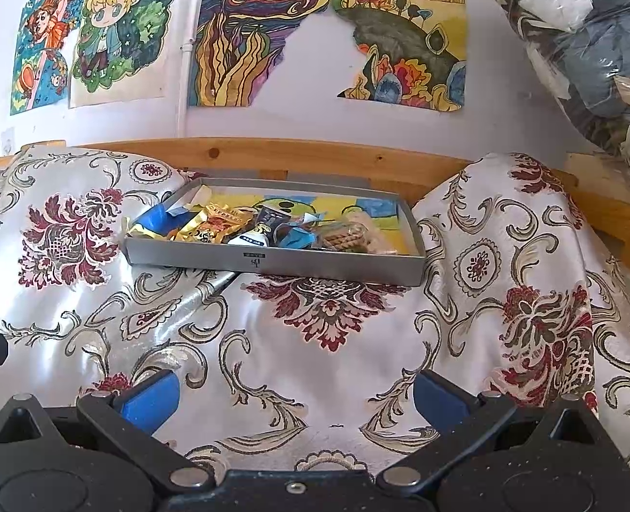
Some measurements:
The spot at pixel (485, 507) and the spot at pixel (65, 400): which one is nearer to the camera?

the spot at pixel (485, 507)

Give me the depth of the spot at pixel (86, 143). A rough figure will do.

approximately 680 mm

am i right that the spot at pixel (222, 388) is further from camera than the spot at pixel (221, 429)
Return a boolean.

true

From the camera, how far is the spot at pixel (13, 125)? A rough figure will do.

approximately 669 mm

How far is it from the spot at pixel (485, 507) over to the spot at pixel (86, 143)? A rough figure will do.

approximately 891 mm

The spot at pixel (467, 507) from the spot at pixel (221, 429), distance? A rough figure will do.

approximately 249 mm

